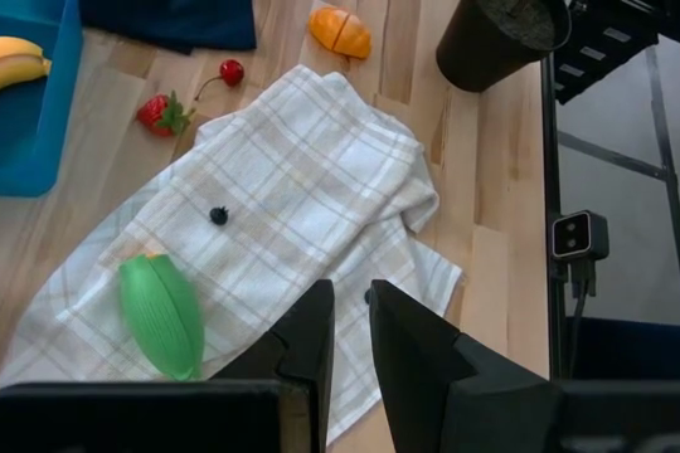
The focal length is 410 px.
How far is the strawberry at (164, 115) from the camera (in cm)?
36.0
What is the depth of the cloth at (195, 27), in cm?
38.1
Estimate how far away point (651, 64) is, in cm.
211.0
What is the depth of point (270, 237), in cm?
34.5
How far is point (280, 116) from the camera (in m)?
0.38
